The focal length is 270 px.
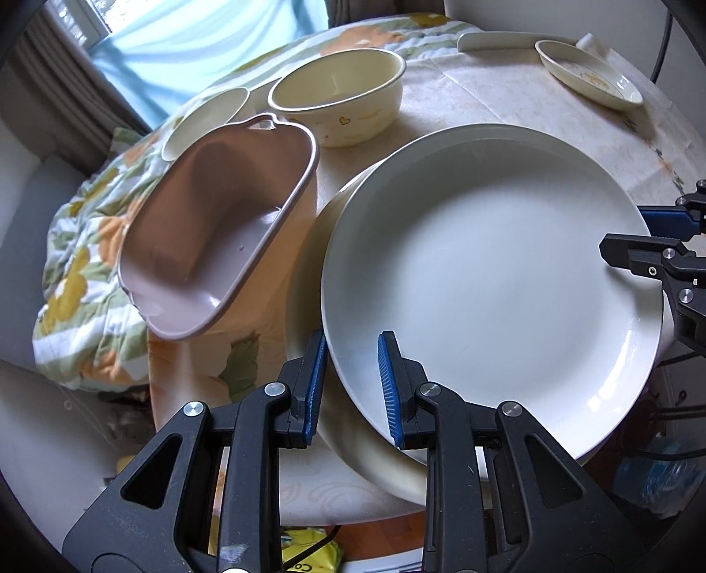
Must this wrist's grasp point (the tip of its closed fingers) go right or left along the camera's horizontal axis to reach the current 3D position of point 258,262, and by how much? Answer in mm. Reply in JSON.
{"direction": "left", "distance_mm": 41}

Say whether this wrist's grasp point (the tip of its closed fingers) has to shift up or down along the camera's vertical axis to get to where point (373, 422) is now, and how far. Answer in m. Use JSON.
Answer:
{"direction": "down", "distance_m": 0.024}

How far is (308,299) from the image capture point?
0.422 feet

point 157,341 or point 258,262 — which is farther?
point 157,341

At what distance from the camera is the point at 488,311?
122 millimetres

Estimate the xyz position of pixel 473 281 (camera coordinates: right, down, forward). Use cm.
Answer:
(6.1, 0.6, 12.9)

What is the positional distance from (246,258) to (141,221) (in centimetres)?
9.6

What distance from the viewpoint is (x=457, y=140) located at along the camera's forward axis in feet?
0.44

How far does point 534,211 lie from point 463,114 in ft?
0.43

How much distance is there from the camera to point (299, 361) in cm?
9.2

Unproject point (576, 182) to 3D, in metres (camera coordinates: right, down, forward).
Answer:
(0.129, -0.051, 0.112)

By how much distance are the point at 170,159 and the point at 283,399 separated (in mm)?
249

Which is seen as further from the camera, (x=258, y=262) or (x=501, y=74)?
(x=501, y=74)

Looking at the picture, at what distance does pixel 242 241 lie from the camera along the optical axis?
0.20 meters

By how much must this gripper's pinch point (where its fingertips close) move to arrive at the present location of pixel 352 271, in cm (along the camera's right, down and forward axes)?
(0.0, -3.4, 0.3)

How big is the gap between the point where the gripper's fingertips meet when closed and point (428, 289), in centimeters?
4.5

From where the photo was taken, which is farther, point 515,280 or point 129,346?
point 129,346

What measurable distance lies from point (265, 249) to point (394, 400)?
80mm

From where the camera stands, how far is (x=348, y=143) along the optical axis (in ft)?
0.65

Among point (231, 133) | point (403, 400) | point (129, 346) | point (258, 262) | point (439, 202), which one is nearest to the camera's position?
point (403, 400)

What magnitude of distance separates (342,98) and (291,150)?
0.376 ft

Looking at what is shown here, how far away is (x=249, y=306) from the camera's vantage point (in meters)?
0.13

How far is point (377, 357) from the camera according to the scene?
0.12 metres

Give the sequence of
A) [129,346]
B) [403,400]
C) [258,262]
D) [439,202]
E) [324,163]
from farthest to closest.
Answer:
[129,346] > [324,163] > [439,202] > [258,262] > [403,400]

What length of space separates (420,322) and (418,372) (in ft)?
0.15

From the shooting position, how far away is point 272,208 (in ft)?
0.67

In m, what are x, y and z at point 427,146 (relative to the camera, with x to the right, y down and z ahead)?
(0.041, -0.069, 0.137)
